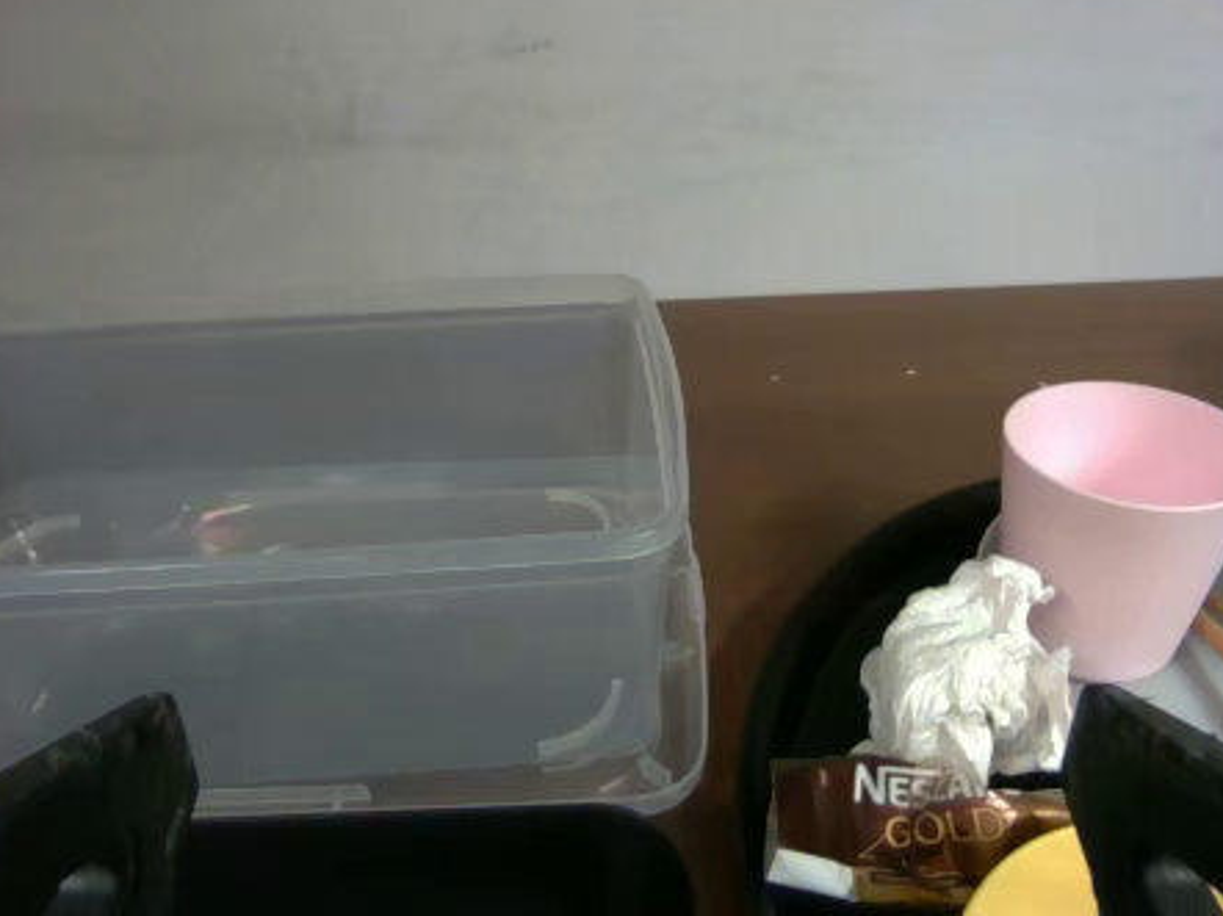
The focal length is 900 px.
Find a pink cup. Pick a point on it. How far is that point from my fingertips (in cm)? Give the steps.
Where the fingertips would meet: pixel (626, 738), depth ≈ 9.5 cm
Pink cup: pixel (1135, 469), depth ≈ 32.1 cm
Ahead = object depth - fingertip depth = 32.1 - 9.5 = 22.6 cm
Right of the fingertips ≈ 18.1 cm
Down from the fingertips ≈ -1.6 cm
Total distance = sqrt(ahead^2 + right^2 + down^2) = sqrt(22.6^2 + 18.1^2 + (-1.6)^2) = 29.0 cm
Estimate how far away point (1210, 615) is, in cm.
33.0
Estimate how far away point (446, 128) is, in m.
0.566
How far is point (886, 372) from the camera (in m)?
0.522
